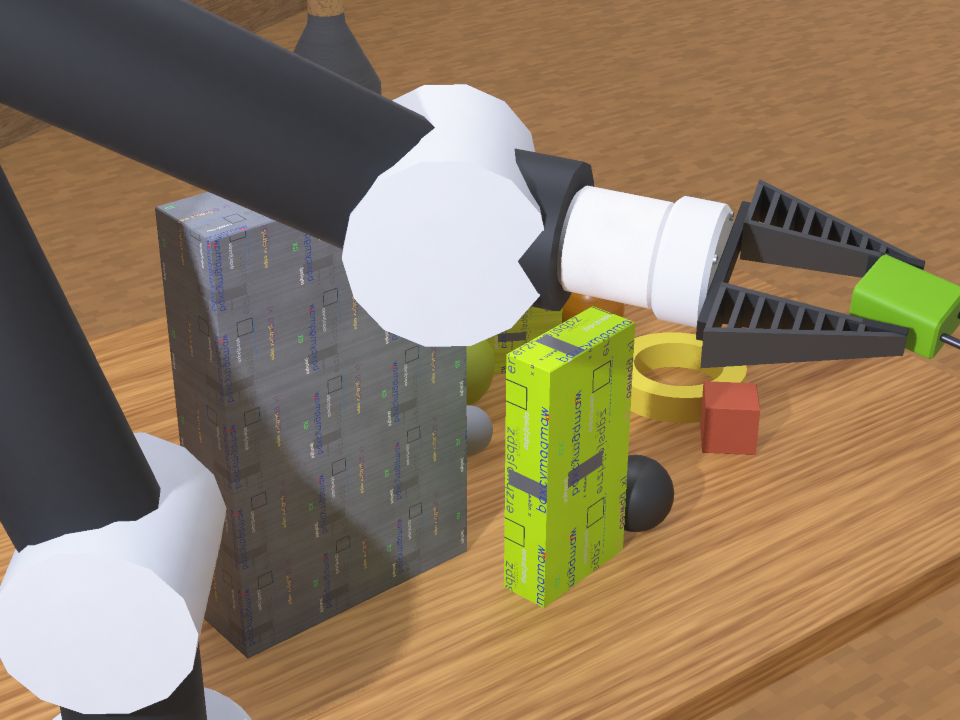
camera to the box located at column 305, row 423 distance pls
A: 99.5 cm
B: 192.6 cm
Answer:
A
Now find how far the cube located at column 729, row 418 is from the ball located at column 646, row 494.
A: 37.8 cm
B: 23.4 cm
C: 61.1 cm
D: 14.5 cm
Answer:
D
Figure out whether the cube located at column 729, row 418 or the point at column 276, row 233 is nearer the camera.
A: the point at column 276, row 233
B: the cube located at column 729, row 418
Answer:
A
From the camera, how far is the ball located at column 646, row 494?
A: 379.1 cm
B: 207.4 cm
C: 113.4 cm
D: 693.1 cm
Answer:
C
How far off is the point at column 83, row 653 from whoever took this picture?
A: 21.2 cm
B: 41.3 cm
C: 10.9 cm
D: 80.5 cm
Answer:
D
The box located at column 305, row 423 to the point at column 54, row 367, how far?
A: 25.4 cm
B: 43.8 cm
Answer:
A
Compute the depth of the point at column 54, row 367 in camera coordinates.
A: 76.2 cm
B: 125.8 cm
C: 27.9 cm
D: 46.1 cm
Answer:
A
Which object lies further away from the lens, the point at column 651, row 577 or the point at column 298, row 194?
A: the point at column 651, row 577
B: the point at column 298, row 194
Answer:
A
